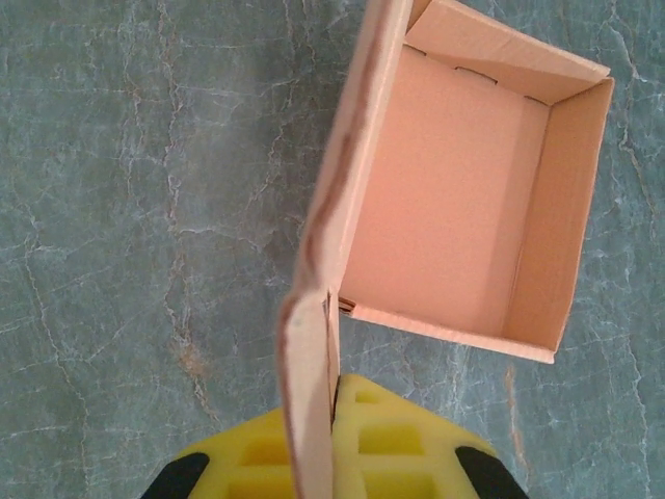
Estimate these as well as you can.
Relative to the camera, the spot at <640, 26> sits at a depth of 10 inches.
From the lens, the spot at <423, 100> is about 9 inches away.
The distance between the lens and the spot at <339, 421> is 3 inches.
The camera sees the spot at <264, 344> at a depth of 8 inches.
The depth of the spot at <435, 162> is 9 inches.
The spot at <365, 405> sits 3 inches from the camera.
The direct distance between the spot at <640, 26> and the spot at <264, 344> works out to 12 inches.
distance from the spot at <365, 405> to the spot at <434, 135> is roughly 7 inches
